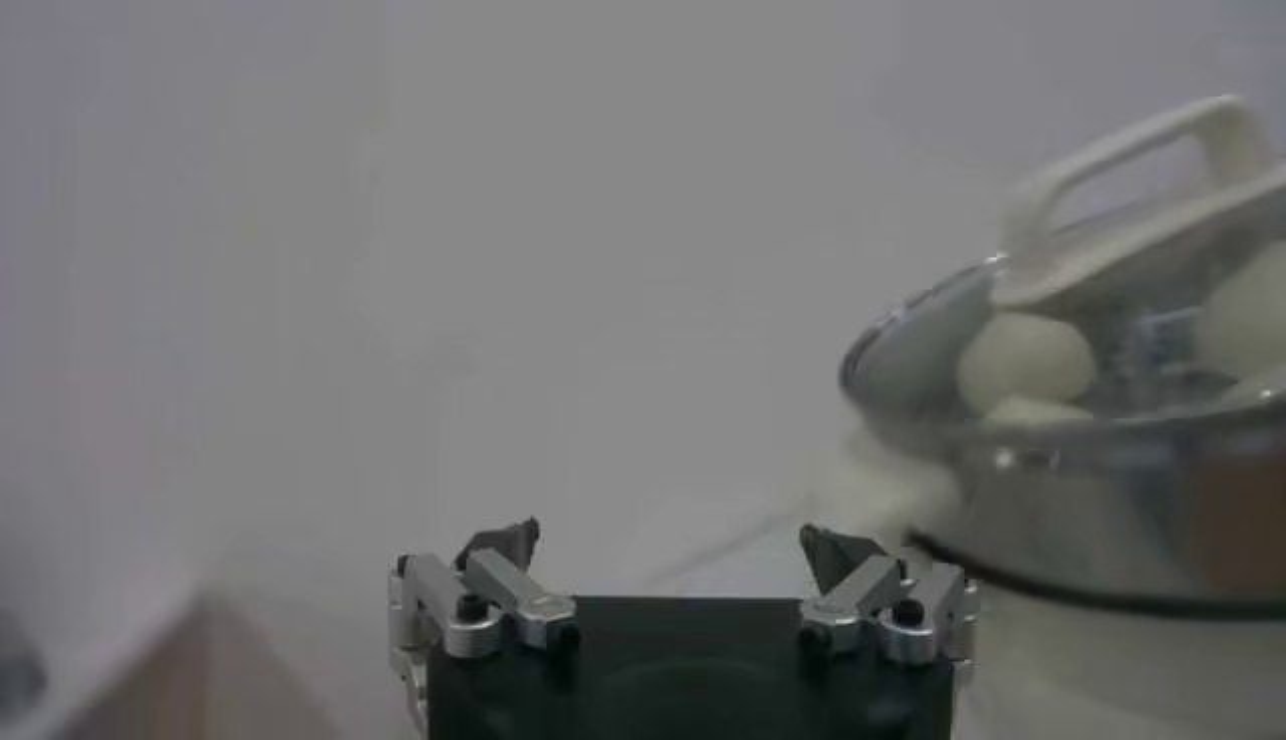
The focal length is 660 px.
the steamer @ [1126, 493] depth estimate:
215 millimeters.
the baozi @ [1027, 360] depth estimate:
380 millimeters.
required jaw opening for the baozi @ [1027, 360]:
49 millimeters.
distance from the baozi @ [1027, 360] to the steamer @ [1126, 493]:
183 millimeters.
